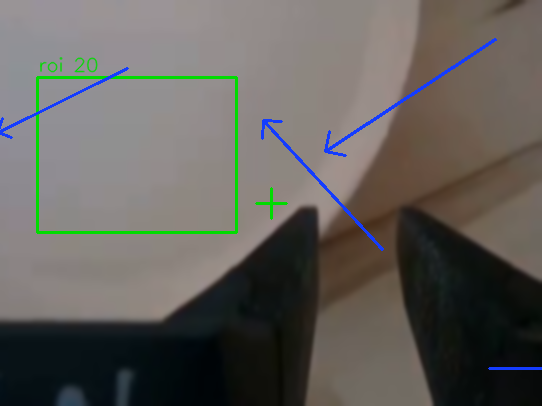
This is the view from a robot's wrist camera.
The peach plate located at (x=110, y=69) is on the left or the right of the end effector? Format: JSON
{"value": "left"}
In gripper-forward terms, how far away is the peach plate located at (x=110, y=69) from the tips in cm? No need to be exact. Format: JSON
{"value_cm": 4}
